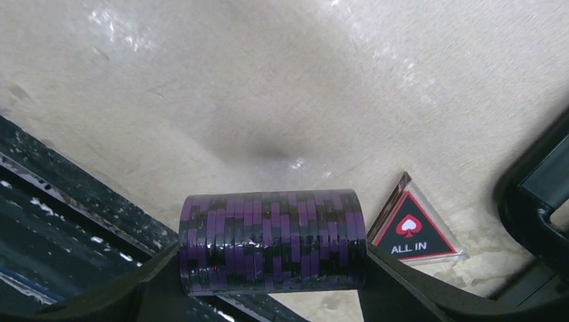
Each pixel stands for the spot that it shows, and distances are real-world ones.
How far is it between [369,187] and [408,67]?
0.07m

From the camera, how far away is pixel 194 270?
0.13 m

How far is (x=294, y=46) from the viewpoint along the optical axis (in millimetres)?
168

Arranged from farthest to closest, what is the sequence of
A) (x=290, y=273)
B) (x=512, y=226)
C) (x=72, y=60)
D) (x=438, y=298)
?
(x=512, y=226)
(x=72, y=60)
(x=290, y=273)
(x=438, y=298)

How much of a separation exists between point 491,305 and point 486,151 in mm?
142

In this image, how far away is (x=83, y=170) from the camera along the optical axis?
20.1cm

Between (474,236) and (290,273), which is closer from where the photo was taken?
(290,273)

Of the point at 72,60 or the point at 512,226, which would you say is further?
the point at 512,226

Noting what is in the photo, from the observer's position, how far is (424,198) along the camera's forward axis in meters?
0.20

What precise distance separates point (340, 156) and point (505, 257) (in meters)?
0.13

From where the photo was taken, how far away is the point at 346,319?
0.833 ft

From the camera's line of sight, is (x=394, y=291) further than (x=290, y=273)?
No

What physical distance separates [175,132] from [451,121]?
14.4 cm

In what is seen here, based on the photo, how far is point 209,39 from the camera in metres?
0.17

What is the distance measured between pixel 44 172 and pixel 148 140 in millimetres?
69

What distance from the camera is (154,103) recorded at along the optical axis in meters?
0.18

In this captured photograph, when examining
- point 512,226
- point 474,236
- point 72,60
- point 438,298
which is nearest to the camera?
point 438,298

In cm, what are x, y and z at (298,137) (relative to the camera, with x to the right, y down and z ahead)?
(0.7, -1.3, 18.9)

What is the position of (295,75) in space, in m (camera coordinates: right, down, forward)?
(0.005, -0.042, 0.174)

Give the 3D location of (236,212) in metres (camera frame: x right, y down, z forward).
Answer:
(-0.018, 0.019, 0.131)

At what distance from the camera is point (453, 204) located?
0.21 m

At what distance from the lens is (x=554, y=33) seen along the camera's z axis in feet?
0.54

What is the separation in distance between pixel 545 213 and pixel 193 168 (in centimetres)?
18.6
